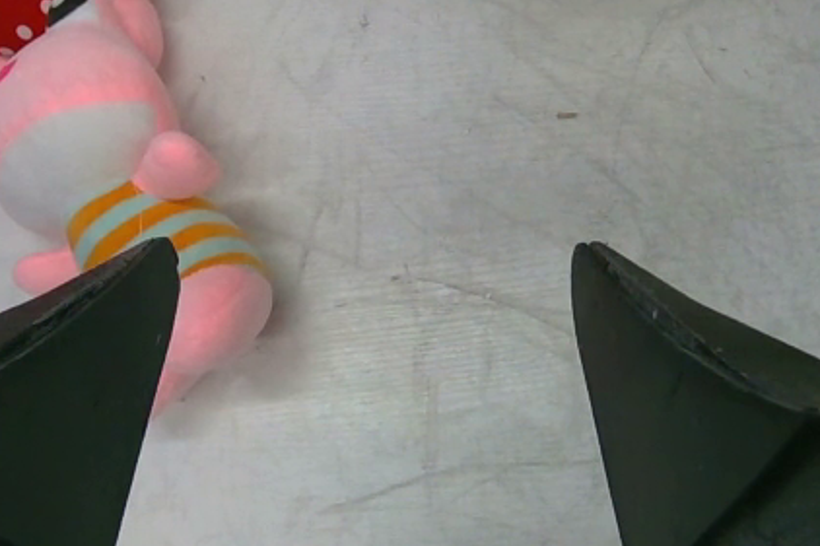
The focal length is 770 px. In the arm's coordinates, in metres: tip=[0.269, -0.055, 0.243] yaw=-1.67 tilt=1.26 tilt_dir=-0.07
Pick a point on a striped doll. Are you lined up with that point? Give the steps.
Striped doll: pixel (88, 160)
Where the gripper would land if lowered vertically: (437, 379)
Error right in the image: about -0.143 m
Error up in the image: about 0.080 m
Image right, in the arm's axes = (cos(yaw), sin(yaw)) = (cos(-1.67), sin(-1.67)) = (-0.099, -0.995)
Image up, in the arm's axes = (-sin(yaw), cos(yaw)) = (0.995, -0.099)
Move = error right * image right + error up * image up = -0.143 * (-0.099, -0.995) + 0.080 * (0.995, -0.099) = (0.094, 0.134) m
Goal = tip + move = (0.269, -0.055) + (0.094, 0.134) = (0.363, 0.079) m
Distance to move = sqrt(0.094^2 + 0.134^2) = 0.164 m
Lined up (within 0.02 m)? 0.164 >= 0.02, so no
